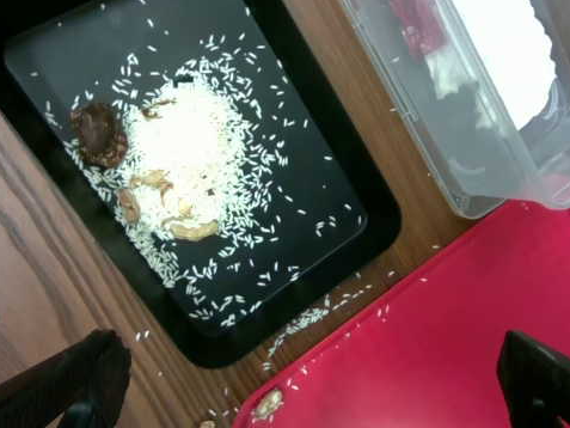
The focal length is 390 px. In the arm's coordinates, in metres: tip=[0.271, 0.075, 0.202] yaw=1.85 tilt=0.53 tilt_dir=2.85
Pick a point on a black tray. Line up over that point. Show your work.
Black tray: pixel (17, 31)
Where the gripper would land: (227, 252)
Gap right in the picture ≈ -0.136 m
Gap up in the picture ≈ 0.149 m
Picture right, in the arm's axes = (cos(yaw), sin(yaw)) = (cos(1.85), sin(1.85)) = (-0.276, 0.961)
Picture up, in the arm's axes = (-sin(yaw), cos(yaw)) = (-0.961, -0.276)
Move = gap right × picture right + gap up × picture up = -0.136 × (-0.276, 0.961) + 0.149 × (-0.961, -0.276) = (-0.106, -0.172) m
New position = tip + move = (0.271, 0.075) + (-0.106, -0.172) = (0.165, -0.097) m
Length of the move = √((-0.106)² + (-0.172)²) = 0.202 m
Lined up before moving (within 0.02 m)? 0.202 ≥ 0.02, so no
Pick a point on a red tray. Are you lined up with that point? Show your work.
Red tray: pixel (399, 372)
Where the gripper would land: (227, 252)
Gap right in the picture ≈ 0.151 m
Gap up in the picture ≈ -0.112 m
Picture right, in the arm's axes = (cos(yaw), sin(yaw)) = (cos(1.85), sin(1.85)) = (-0.276, 0.961)
Picture up, in the arm's axes = (-sin(yaw), cos(yaw)) = (-0.961, -0.276)
Move = gap right × picture right + gap up × picture up = 0.151 × (-0.276, 0.961) + (-0.112) × (-0.961, -0.276) = (0.066, 0.176) m
New position = tip + move = (0.271, 0.075) + (0.066, 0.176) = (0.337, 0.251) m
Length of the move = √(0.066² + 0.176²) = 0.188 m
Lined up (within 0.02 m)? 0.188 ≥ 0.02, so no
